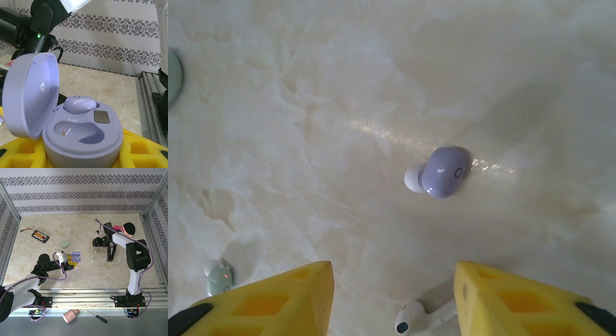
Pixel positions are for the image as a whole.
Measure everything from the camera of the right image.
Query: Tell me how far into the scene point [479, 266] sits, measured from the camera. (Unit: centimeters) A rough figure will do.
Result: ~8 centimeters
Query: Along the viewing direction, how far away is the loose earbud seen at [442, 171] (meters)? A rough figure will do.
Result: ~0.11 meters
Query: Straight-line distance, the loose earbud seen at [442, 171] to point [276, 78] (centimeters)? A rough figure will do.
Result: ~12 centimeters
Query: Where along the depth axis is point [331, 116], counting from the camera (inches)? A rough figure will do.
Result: ~6 inches
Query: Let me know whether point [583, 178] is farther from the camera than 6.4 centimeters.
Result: yes
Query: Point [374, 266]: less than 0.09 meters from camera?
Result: no
